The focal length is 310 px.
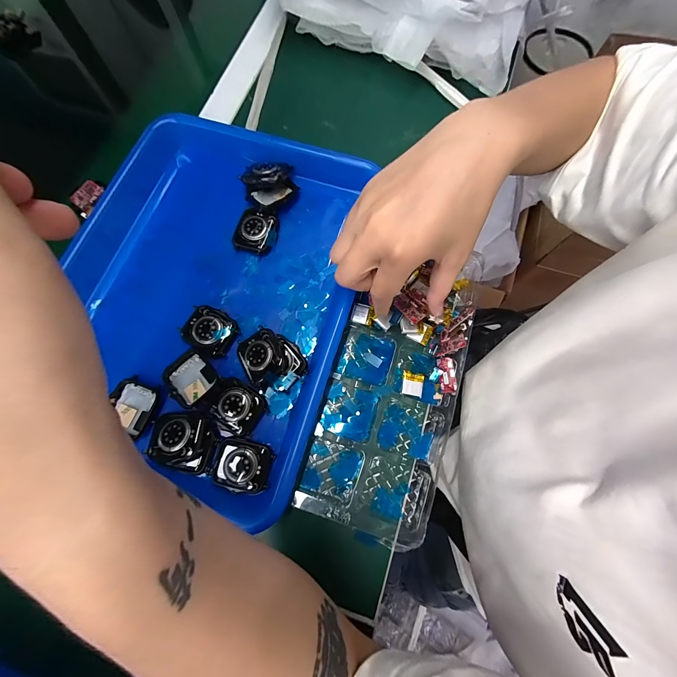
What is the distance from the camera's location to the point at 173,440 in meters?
0.23

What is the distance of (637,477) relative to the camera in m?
0.15

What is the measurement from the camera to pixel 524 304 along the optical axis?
859 millimetres

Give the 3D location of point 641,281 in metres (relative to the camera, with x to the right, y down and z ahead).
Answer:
(0.190, -0.036, 0.193)

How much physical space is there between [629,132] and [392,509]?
324 mm

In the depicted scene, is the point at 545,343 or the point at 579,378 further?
the point at 545,343

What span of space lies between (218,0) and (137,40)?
750 millimetres

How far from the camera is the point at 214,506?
0.718ft

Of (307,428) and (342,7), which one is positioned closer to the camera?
(307,428)

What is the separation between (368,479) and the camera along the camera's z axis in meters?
0.26

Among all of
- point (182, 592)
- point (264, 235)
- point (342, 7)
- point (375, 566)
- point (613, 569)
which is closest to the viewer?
point (182, 592)

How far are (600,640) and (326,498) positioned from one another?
6.57 inches

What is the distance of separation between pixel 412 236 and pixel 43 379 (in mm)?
175

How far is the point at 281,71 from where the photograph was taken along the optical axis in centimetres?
39.1

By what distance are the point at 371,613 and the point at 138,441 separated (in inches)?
8.72

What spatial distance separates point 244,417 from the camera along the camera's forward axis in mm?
244

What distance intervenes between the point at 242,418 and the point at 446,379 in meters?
0.17

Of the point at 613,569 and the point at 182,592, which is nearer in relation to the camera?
the point at 182,592

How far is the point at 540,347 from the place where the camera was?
24.8 cm

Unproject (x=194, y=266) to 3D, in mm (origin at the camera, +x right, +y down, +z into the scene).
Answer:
(-135, -68, 287)

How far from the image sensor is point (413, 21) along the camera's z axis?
0.34 metres

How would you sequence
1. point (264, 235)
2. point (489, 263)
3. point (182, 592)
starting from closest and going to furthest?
point (182, 592)
point (264, 235)
point (489, 263)

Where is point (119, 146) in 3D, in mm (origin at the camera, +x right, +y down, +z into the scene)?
(-1248, -1093, 1751)
